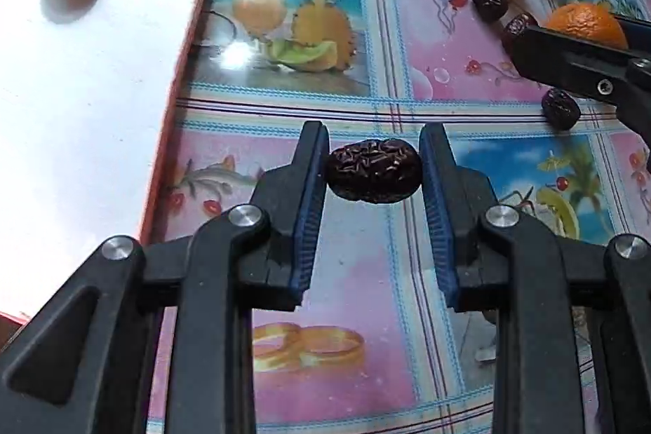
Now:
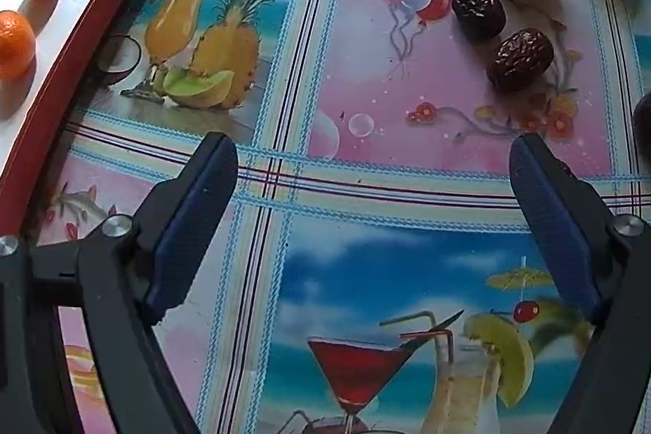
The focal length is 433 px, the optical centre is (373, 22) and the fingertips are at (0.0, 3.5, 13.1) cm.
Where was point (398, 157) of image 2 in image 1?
[468, 95]
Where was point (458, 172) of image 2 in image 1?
[503, 101]
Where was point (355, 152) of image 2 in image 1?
[444, 93]
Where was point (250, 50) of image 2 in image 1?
[343, 25]
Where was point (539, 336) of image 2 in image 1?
[573, 199]
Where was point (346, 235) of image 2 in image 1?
[456, 149]
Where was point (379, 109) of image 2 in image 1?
[448, 65]
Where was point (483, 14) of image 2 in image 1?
[500, 3]
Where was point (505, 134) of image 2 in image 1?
[520, 78]
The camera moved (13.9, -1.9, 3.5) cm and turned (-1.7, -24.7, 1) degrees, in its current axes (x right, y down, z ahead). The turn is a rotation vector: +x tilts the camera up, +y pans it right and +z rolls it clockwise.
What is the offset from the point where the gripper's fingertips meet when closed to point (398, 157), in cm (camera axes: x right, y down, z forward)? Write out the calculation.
Same point in image 1: (468, 95)
Lens distortion: small
Without the rotation = (468, 95) rotated by (1.7, 24.7, -1) degrees = (701, 93)
Parallax in x = 701 - 398 = 303 px
Pixels from centre = 701 - 373 = 328 px
Depth = (focal length · move right - pixels from centre · move ahead) / parallax = (433 · 13.9 - 328 · 3.5) / 303 = (6018.7 - 1148) / 303 = 4870.7 / 303 = 16.1 cm
Right of the camera ≈ 0.9 cm
Down from the camera ≈ 5.2 cm
From the fingertips = (right, down, depth) - fingertips = (0.9, 5.2, 16.1) - (0.0, 3.5, 13.1) = (0.9, 1.7, 3.0) cm
Between the fingers? no
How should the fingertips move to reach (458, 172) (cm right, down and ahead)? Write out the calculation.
Same point in image 1: (503, 101)
Lens distortion: small
Without the rotation = (503, 101) rotated by (1.7, 24.7, -1) degrees = (755, 103)
Parallax in x = 755 - 458 = 297 px
Pixels from centre = 755 - 373 = 382 px
Depth = (focal length · move right - pixels from centre · move ahead) / parallax = (433 · 13.9 - 382 · 3.5) / 297 = (6018.7 - 1337) / 297 = 4681.7 / 297 = 15.8 cm
Right of the camera ≈ 3.3 cm
Down from the camera ≈ 5.8 cm
From the fingertips = (right, down, depth) - fingertips = (3.3, 5.8, 15.8) - (0.0, 3.5, 13.1) = (3.3, 2.3, 2.7) cm
Between the fingers? no
